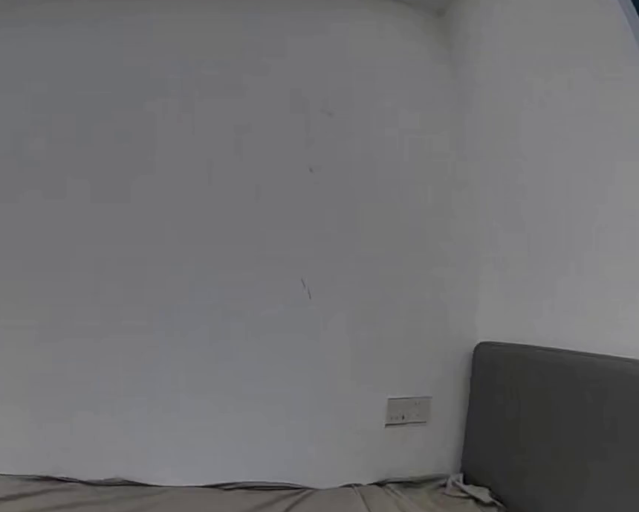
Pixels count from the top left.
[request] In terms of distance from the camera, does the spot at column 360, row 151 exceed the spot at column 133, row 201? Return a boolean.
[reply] true
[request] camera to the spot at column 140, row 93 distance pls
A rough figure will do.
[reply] approx. 1.3 m
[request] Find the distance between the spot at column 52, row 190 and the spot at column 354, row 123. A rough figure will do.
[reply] approx. 1.0 m
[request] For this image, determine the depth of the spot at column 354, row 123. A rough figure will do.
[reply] approx. 1.5 m
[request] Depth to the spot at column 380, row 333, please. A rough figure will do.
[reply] approx. 1.4 m
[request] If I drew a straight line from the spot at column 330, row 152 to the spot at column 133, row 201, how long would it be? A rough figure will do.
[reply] approx. 0.7 m
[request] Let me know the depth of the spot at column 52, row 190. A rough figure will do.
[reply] approx. 1.2 m
